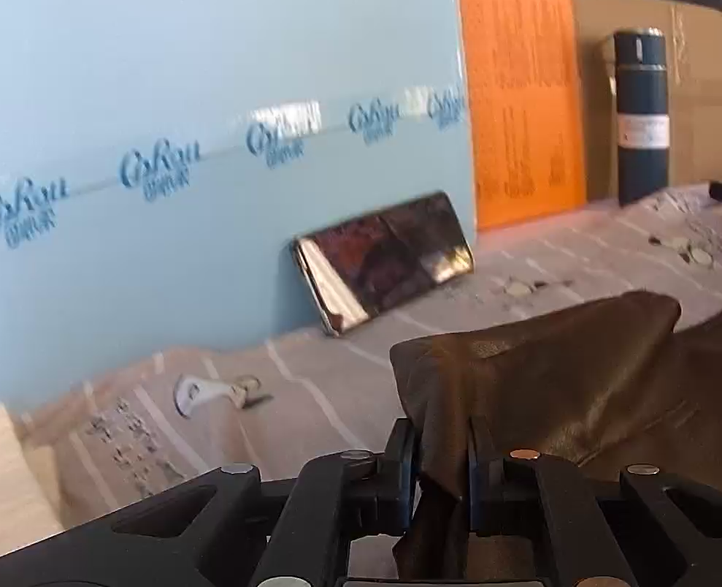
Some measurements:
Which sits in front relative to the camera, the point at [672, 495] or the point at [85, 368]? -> point at [672, 495]
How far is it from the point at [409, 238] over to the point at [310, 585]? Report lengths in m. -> 0.376
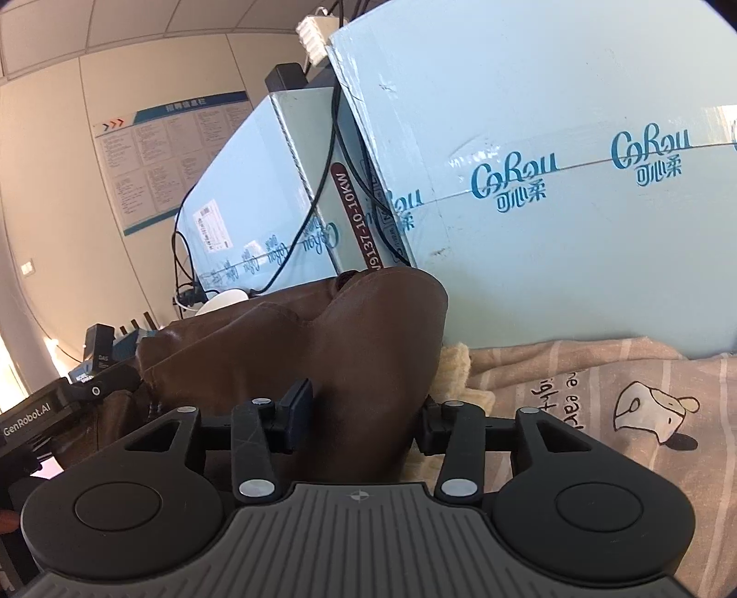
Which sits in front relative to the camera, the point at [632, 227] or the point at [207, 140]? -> point at [632, 227]
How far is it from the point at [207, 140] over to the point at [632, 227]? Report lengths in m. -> 2.394
